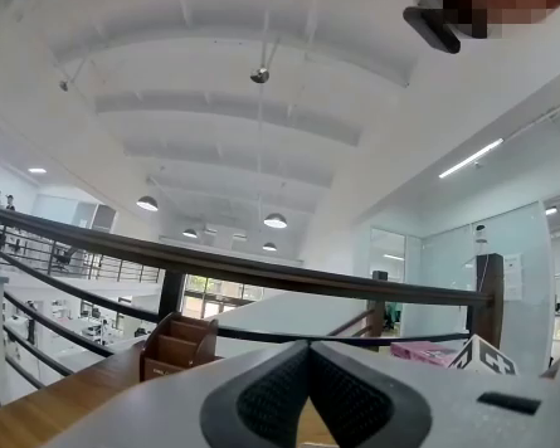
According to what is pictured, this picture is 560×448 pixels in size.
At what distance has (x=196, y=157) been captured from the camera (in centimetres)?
439.9

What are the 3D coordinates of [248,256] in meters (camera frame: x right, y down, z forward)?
(-1.115, 1.107, 6.593)

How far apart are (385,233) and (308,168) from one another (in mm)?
2301

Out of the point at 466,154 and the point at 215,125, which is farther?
the point at 215,125

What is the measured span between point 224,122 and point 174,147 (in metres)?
1.573

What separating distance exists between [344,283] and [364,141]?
11.311ft

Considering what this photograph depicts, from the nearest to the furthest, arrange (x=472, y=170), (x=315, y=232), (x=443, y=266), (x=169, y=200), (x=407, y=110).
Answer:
(x=407, y=110) → (x=472, y=170) → (x=443, y=266) → (x=315, y=232) → (x=169, y=200)

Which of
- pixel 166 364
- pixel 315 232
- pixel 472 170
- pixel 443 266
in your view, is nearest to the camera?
pixel 166 364

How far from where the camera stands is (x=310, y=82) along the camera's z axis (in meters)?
2.535

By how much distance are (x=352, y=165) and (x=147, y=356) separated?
402.1cm

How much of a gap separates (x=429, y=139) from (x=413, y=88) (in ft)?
3.267

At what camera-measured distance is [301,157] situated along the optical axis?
13.426 feet

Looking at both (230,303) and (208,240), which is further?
(208,240)

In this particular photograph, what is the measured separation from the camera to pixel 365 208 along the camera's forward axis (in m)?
2.759

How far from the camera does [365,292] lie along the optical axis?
610mm

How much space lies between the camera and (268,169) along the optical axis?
4.584m

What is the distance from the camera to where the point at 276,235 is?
266.03 inches

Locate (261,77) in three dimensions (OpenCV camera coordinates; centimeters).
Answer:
(-23.1, -151.8, 176.7)

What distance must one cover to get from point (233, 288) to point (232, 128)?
4.615 meters

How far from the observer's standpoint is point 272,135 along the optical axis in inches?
142.99

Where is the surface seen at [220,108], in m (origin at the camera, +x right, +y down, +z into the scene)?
(-1.097, -2.089, 3.232)

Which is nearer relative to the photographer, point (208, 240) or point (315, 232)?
point (315, 232)

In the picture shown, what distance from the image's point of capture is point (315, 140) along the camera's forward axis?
3.573 meters
